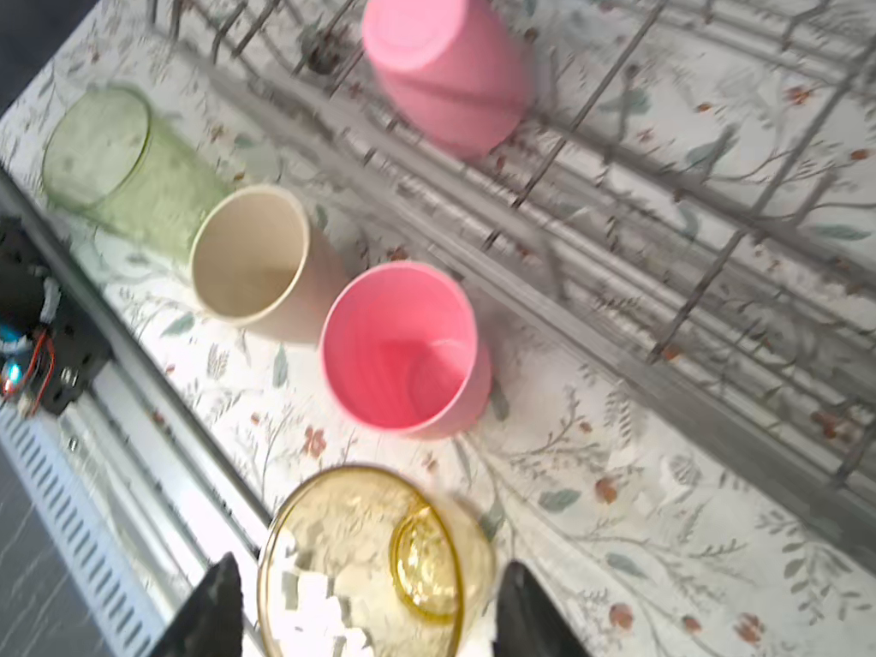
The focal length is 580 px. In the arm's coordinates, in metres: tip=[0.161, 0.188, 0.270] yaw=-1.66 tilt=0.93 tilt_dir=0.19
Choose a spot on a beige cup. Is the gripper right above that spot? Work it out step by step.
Beige cup: at (270, 274)
Spot straight below the gripper: (534, 558)
Error right in the image ≈ -0.155 m
Error up in the image ≈ 0.161 m
Image right, in the arm's axes = (cos(yaw), sin(yaw)) = (cos(-1.66), sin(-1.66)) = (-0.089, -0.996)
Image up, in the arm's axes = (-sin(yaw), cos(yaw)) = (0.996, -0.089)
Move = error right × image right + error up × image up = -0.155 × (-0.089, -0.996) + 0.161 × (0.996, -0.089) = (0.174, 0.140) m
Target = tip + move = (0.161, 0.188) + (0.174, 0.140) = (0.335, 0.328) m
Distance to move = √(0.174² + 0.140²) = 0.223 m
Lined up (within 0.02 m)? 0.223 ≥ 0.02, so no
